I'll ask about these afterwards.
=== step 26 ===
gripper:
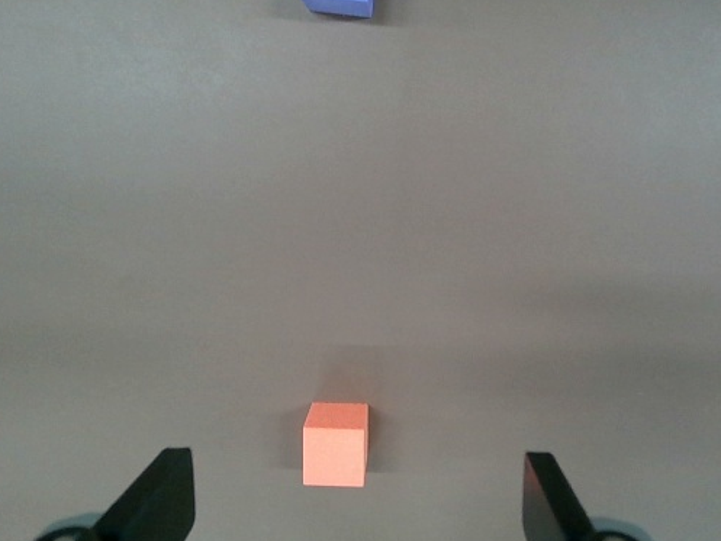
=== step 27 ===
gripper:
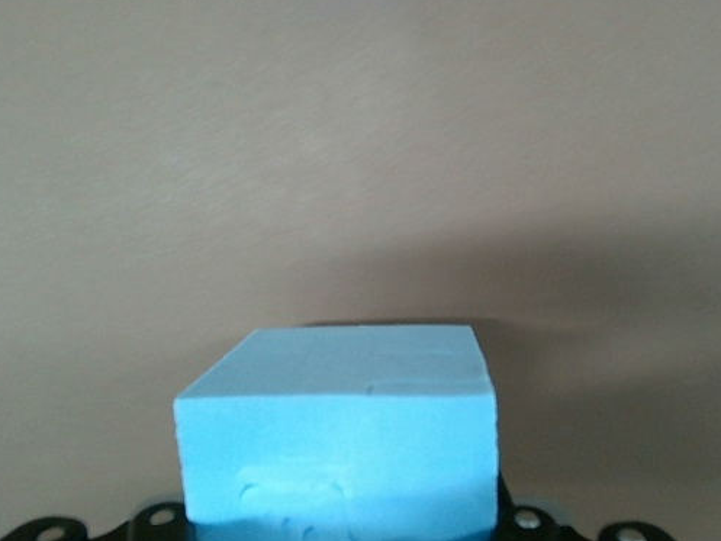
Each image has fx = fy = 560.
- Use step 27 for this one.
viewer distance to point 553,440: 17 centimeters.
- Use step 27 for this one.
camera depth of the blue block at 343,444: 11 centimeters.
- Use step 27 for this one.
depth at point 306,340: 15 centimeters.
